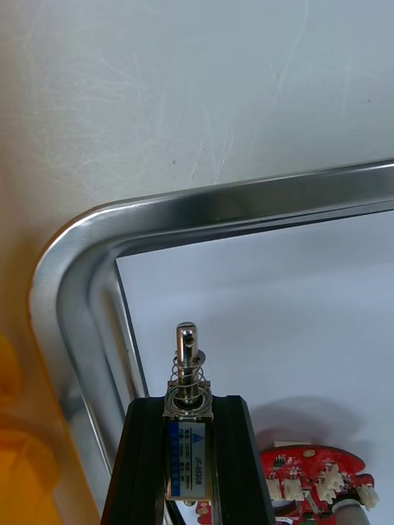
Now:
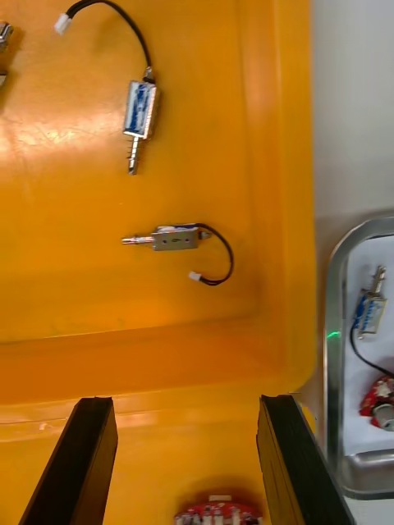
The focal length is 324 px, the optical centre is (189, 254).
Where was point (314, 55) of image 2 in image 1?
out of view
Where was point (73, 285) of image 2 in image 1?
out of view
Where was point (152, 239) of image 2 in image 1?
out of view
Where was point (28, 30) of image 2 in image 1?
out of view
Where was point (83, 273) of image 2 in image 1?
out of view
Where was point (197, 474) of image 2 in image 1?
out of view
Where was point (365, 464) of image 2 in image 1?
out of view
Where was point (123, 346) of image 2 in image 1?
out of view
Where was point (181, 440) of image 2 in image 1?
out of view
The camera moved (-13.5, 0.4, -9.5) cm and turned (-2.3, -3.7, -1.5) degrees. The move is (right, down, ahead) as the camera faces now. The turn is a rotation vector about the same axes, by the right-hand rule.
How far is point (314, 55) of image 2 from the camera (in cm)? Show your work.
Same point in image 1: out of view, so can't triangulate
Estimated depth ≈ 19.3 cm
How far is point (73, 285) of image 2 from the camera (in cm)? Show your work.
Same point in image 1: out of view, so can't triangulate
Estimated depth ≈ 24.2 cm
